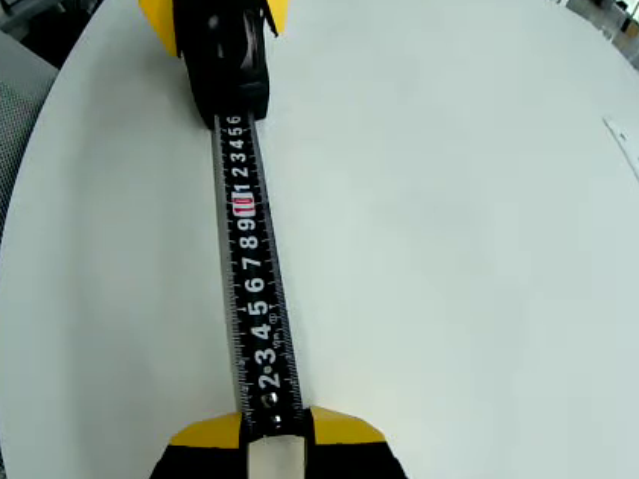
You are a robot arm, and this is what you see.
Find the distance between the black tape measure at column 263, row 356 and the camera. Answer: 12.2 centimetres
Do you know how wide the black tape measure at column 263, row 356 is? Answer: 2.3 centimetres
